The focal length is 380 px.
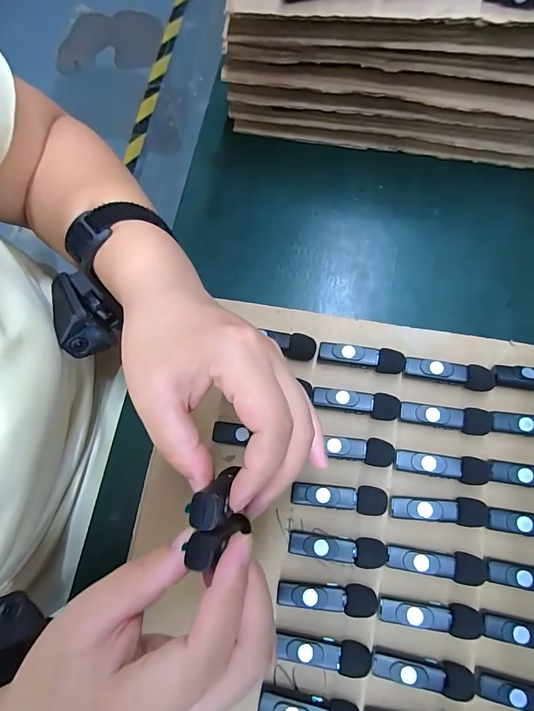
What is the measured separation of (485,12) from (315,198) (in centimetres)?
16.8

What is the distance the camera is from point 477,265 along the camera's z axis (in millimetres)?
323

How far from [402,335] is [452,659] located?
0.738 ft

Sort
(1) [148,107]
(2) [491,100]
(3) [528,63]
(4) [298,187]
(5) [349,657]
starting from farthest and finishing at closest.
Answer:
(1) [148,107]
(4) [298,187]
(2) [491,100]
(3) [528,63]
(5) [349,657]

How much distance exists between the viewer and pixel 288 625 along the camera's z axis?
0.809 ft

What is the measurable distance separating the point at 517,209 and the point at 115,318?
0.35m

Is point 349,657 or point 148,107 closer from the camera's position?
point 349,657

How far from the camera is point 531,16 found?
237 millimetres

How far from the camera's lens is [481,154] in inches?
13.35

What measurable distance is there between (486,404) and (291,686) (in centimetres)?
23.4

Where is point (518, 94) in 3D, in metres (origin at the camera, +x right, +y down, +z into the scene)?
(0.195, -0.200, 0.288)

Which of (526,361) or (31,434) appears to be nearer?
(31,434)

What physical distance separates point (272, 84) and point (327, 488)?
1.079ft

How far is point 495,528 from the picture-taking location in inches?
9.43

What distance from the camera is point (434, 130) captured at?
1.093 feet

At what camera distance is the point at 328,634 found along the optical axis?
0.24m

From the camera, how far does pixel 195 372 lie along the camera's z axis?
173 mm

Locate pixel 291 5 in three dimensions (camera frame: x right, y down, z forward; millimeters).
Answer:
(19, -236, 272)

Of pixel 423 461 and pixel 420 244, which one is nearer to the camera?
pixel 423 461

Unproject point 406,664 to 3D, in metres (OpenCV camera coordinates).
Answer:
(0.089, 0.198, 0.222)

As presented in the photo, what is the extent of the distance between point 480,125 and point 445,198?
0.192 feet

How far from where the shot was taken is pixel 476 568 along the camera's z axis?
0.23 meters

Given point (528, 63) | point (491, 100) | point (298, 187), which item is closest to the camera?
point (528, 63)
